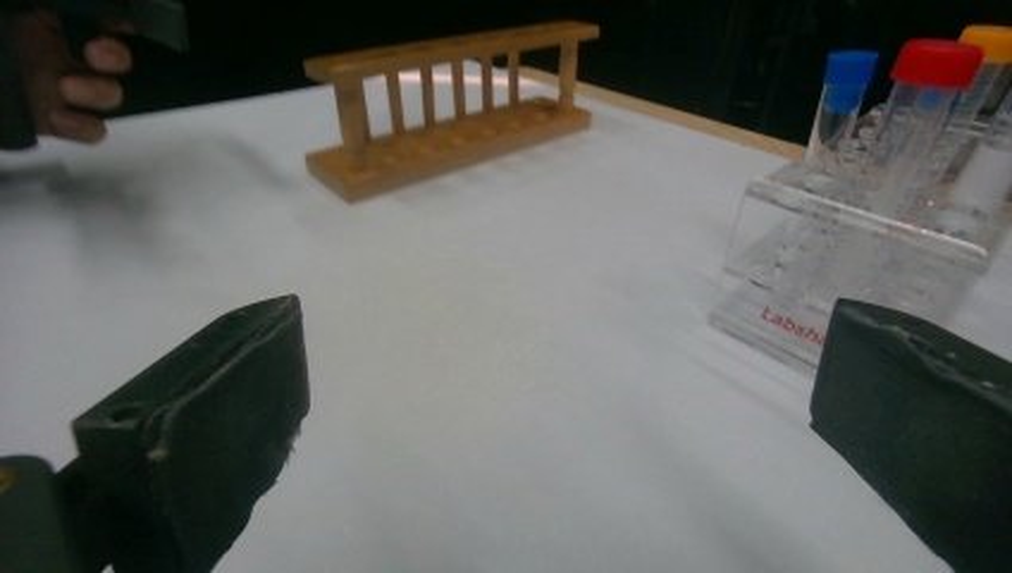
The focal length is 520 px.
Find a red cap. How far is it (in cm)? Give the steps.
Pixel: (936, 63)
Edges: (934, 87), (939, 42)
Apparent size = sqrt((939 - 934)**2 + (87 - 42)**2) = 45 px
Real size ~ 1.3 cm
Distance = focal length * real size / apparent size = 520 * 1.3 / 45 = 15.0 cm
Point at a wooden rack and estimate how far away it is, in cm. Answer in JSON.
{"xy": [373, 163], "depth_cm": 36.7}
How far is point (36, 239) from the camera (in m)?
0.312
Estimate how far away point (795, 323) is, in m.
0.217
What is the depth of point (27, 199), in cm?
35.5
